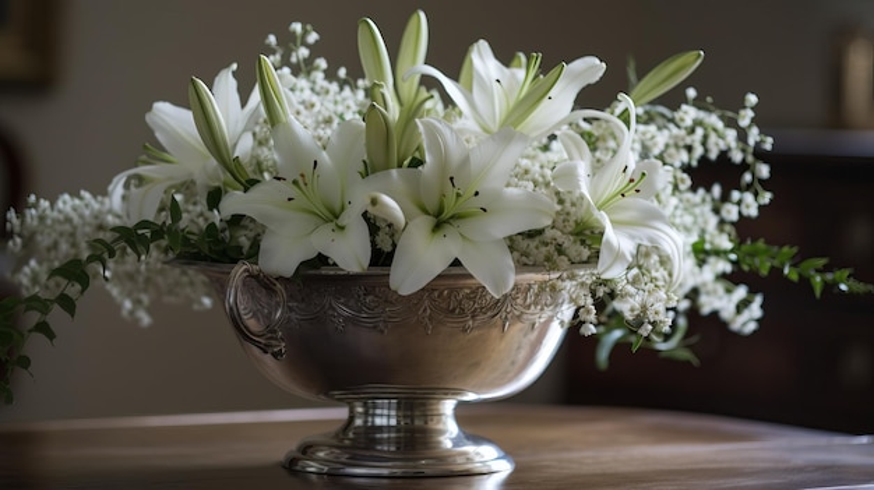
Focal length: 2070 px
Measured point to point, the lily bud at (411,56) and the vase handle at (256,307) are 1 ft apart.
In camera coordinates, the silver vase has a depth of 6 ft.
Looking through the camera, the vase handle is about 6 ft away.
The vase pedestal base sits 6 ft from the camera.
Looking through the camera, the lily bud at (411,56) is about 6 ft away.
